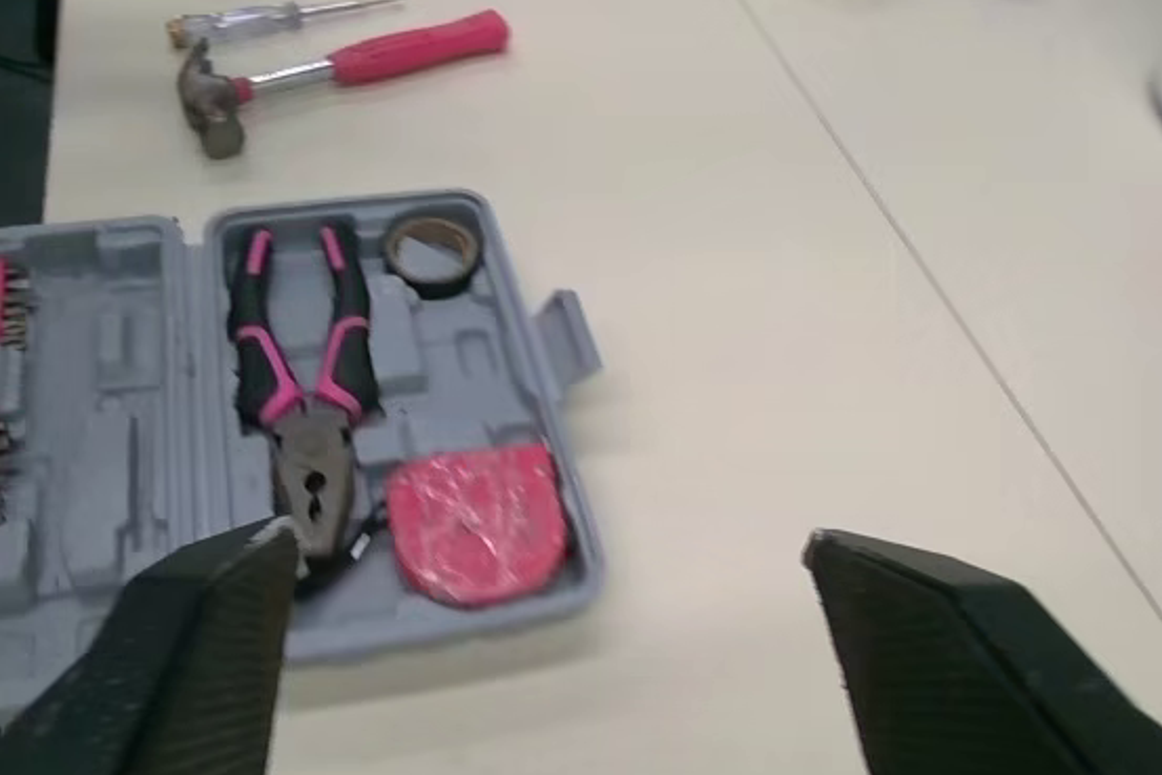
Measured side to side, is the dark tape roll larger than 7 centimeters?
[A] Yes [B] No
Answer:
B
